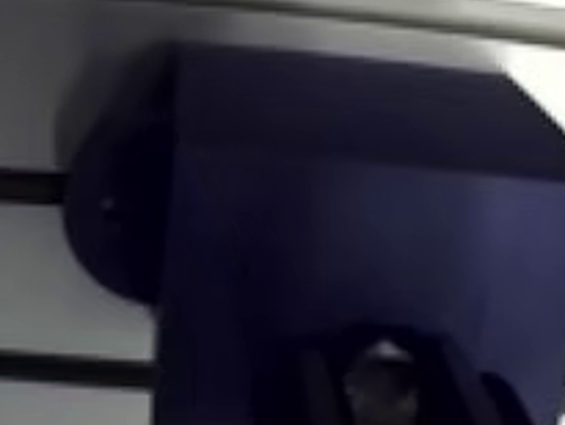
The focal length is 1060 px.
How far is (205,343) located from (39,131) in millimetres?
80

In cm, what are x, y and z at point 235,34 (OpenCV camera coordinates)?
(-1.0, -3.8, 22.7)

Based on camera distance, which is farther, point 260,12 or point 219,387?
point 260,12

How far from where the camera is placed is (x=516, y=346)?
0.183 metres

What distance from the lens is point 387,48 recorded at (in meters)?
0.231

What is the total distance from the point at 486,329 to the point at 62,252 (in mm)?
109

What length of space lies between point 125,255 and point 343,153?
0.257 ft

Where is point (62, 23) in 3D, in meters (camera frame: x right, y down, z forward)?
(-0.047, -0.041, 0.223)

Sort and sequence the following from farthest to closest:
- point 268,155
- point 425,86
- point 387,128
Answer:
1. point 425,86
2. point 387,128
3. point 268,155

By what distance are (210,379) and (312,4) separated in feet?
0.298

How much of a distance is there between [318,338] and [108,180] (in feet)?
0.229

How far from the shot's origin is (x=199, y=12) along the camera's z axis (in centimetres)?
22.4

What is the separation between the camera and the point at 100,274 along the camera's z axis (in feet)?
0.769

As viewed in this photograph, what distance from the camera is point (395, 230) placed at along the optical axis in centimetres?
17.3

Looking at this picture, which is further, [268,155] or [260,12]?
[260,12]

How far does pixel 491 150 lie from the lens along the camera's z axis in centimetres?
18.2

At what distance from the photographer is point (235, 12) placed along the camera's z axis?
225 mm

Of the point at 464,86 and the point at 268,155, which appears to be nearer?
the point at 268,155

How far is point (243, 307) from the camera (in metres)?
0.176

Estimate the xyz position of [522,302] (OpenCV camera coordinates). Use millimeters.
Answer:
(42, 15, 180)

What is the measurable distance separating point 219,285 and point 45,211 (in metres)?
0.082

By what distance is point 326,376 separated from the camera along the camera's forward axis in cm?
16.4

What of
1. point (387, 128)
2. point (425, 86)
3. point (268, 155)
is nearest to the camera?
point (268, 155)
